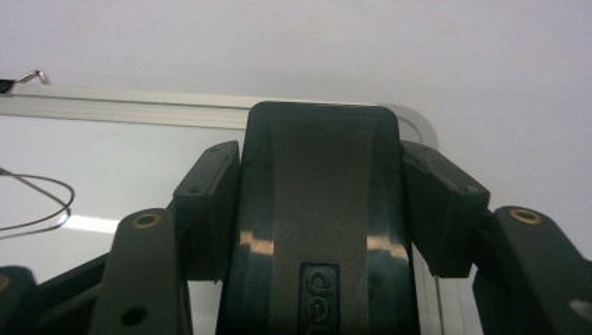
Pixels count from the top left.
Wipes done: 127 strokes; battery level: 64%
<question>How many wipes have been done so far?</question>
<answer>127 strokes have been done so far.</answer>
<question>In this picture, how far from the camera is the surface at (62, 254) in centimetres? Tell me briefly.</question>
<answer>11.2cm from the camera.</answer>
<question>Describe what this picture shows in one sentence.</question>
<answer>A black gripper holds a dark, rounded block that looks like an eraser in front of a framed whiteboard on a pale wall.</answer>
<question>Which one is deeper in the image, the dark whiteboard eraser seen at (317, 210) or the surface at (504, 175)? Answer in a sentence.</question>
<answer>I think the surface at (504, 175).</answer>
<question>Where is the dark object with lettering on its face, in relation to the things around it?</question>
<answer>It is between the two black fingers.</answer>
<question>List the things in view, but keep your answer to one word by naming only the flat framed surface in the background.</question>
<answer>Whiteboard</answer>
